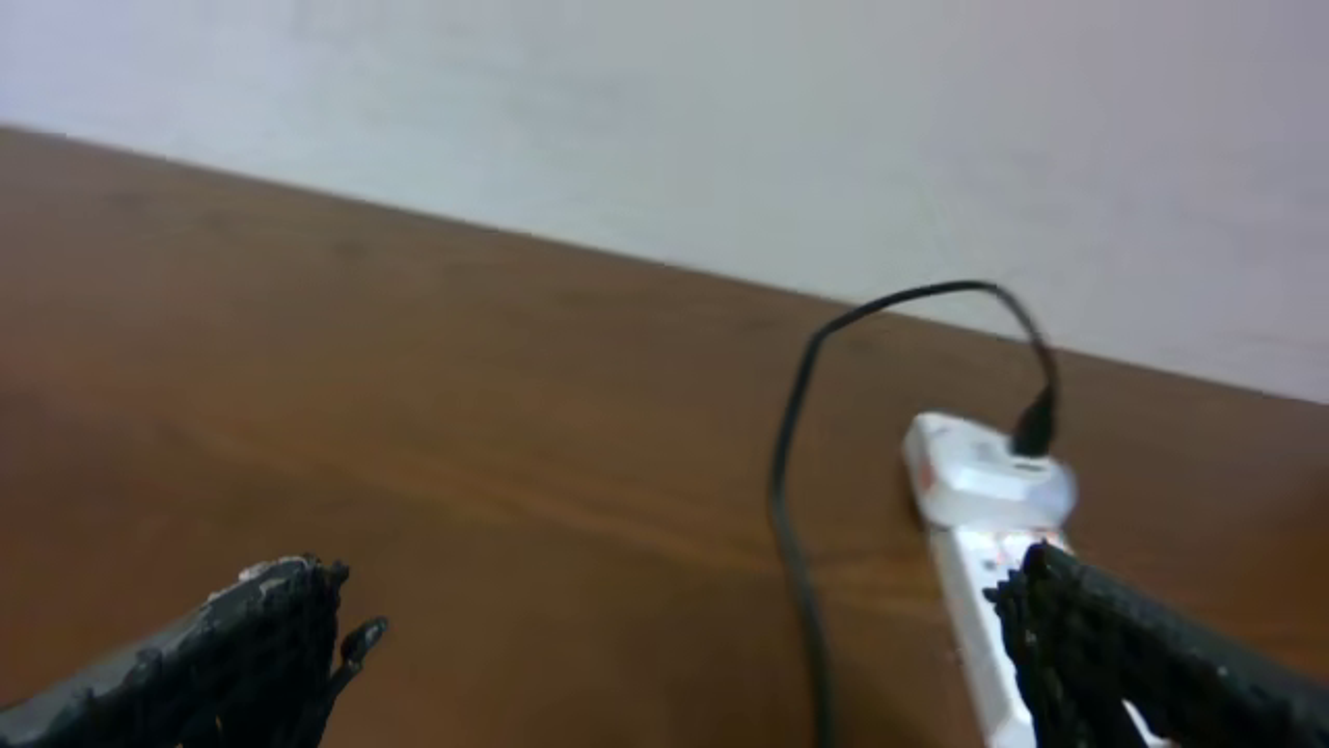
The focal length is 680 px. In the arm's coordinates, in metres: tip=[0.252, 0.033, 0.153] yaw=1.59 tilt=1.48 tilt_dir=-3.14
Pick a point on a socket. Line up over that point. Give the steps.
Socket: at (979, 582)
Where the gripper would land: below the picture
Error right in the picture: about 0.168 m
Error up in the picture: about 0.156 m
Picture right, in the arm's axes = (cos(yaw), sin(yaw)) = (cos(1.59), sin(1.59)) = (-0.019, 1.000)
Picture up, in the arm's axes = (-sin(yaw), cos(yaw)) = (-1.000, -0.019)
Move = error right * picture right + error up * picture up = 0.168 * (-0.019, 1.000) + 0.156 * (-1.000, -0.019) = (-0.159, 0.165) m
New position = tip + move = (0.252, 0.033) + (-0.159, 0.165) = (0.093, 0.198) m
Length of the move = sqrt((-0.159)^2 + 0.165^2) = 0.229 m
Lined up before moving (within 0.02 m)? 0.229 >= 0.02, so no
